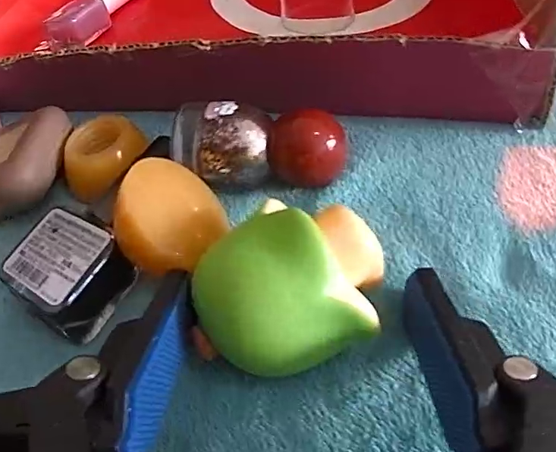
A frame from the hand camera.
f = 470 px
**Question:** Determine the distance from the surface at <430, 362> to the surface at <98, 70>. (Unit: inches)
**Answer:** 6.2 in

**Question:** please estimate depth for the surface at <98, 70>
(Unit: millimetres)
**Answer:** 168 mm

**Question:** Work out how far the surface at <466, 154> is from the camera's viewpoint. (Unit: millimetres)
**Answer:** 157 mm

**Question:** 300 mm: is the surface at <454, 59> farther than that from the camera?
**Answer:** No

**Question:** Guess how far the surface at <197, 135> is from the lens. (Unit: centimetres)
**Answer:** 15.0 cm

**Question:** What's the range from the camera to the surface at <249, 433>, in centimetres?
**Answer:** 10.8 cm

